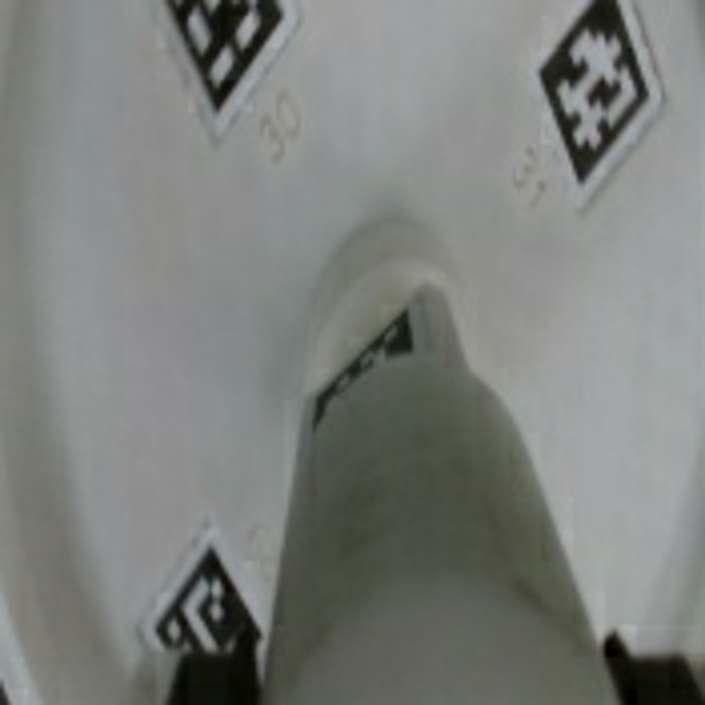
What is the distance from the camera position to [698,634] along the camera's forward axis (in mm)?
169

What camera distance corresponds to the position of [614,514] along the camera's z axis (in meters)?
0.169

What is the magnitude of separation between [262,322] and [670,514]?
114 millimetres

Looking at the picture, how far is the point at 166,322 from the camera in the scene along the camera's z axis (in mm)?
155

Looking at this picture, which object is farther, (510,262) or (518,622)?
(510,262)

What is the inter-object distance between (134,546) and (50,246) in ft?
0.150

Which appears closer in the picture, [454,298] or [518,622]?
[518,622]

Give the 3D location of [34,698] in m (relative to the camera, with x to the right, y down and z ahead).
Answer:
(-0.076, 0.047, 0.157)

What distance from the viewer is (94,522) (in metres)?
0.162

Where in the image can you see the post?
(434, 522)

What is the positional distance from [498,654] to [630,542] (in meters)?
0.124

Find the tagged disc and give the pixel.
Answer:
(374,82)

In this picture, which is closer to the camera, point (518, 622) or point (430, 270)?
point (518, 622)

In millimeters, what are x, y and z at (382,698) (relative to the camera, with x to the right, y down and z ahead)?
(3, 20, 63)

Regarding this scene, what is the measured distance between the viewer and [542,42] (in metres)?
0.149

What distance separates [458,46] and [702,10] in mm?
59

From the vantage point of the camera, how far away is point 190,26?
5.68 inches

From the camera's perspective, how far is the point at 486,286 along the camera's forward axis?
0.158 m

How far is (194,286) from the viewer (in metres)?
0.154
